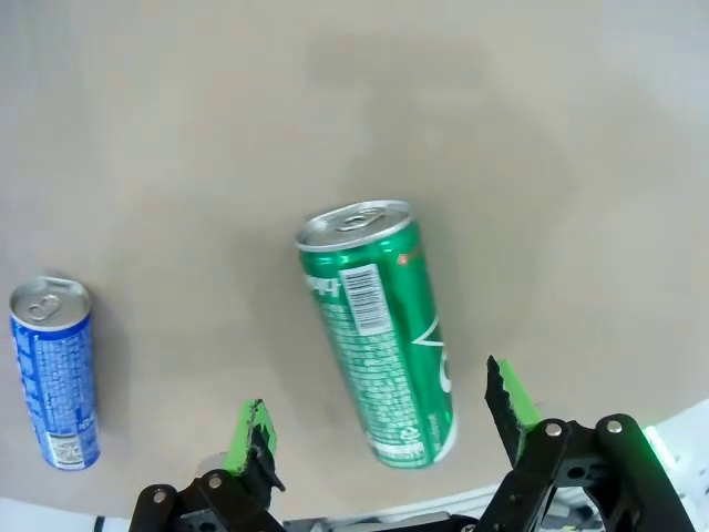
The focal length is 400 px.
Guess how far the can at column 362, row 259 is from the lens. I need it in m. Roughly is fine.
0.15 metres
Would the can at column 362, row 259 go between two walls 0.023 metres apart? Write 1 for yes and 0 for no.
0
